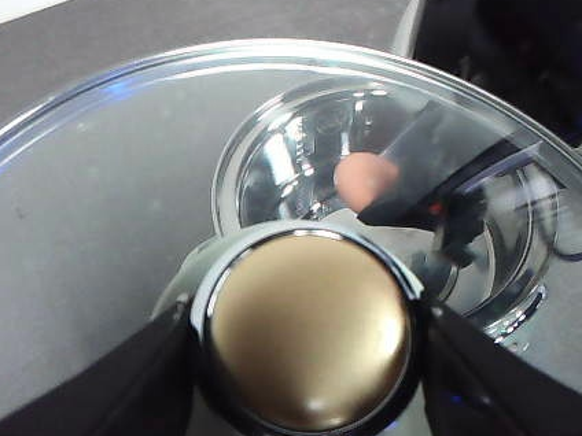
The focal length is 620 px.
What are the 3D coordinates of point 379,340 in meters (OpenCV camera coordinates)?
(0.015, 0.021, 0.110)

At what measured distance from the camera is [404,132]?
0.199 metres

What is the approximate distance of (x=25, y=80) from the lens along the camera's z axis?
70.4 centimetres

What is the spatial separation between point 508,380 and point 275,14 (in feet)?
2.308

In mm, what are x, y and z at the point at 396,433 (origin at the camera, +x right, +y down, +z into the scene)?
(20, 42, 122)

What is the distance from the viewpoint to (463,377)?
0.097 m

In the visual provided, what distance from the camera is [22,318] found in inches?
20.18

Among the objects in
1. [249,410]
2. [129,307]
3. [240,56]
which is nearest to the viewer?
[249,410]

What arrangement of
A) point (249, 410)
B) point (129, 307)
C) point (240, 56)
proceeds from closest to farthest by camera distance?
point (249, 410) → point (240, 56) → point (129, 307)

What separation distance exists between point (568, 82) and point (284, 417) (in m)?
0.210

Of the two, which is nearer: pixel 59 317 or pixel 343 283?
pixel 343 283

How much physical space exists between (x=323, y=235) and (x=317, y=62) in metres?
0.083

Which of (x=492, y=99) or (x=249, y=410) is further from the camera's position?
(x=492, y=99)

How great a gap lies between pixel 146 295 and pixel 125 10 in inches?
16.85

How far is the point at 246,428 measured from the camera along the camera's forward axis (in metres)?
0.106

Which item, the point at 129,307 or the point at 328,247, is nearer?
the point at 328,247

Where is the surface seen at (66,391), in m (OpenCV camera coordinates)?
(-0.032, 0.025, 0.091)

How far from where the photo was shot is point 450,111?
0.629 ft

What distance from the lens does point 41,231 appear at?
46.4cm

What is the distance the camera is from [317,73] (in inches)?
7.41

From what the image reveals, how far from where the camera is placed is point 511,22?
25.0 centimetres

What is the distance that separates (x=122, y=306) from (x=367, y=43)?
15.90 inches

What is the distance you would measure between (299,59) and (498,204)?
8.0 cm
